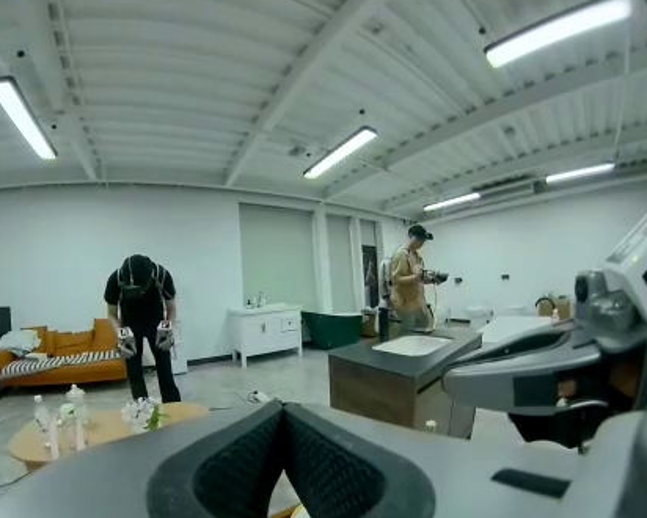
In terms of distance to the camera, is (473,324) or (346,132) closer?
(346,132)

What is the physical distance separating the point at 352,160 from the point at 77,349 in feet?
14.61

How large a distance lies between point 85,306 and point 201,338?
1.64m

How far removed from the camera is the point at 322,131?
2648 millimetres

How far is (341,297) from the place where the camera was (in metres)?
4.74

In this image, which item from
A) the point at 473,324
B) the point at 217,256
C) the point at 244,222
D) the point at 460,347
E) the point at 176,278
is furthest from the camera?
the point at 473,324

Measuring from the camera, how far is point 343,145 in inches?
98.71

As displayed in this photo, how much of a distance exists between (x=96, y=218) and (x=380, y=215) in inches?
211.06

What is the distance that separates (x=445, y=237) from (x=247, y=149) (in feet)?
16.39

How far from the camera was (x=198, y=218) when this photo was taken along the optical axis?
10.247 feet

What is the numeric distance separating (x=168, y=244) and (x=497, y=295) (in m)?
6.29

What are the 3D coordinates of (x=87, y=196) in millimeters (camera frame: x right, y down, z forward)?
(-3035, -952, 2183)

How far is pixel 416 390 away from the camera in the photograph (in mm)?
751

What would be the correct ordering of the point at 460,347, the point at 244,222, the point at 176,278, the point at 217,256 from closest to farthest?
the point at 460,347
the point at 176,278
the point at 217,256
the point at 244,222

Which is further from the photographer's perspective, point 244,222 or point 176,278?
point 244,222

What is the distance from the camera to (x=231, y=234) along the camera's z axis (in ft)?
11.18

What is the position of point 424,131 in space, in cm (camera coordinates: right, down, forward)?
(126.2, -156.1, 275.1)

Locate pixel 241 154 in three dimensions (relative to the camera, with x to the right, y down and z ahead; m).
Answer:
(-0.964, -1.310, 2.715)

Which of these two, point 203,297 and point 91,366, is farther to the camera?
point 203,297

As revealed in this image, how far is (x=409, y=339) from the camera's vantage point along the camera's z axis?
1246 millimetres

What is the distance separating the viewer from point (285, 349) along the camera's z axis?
3.26 metres

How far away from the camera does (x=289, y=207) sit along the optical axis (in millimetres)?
4187

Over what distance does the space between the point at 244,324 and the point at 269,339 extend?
454 millimetres
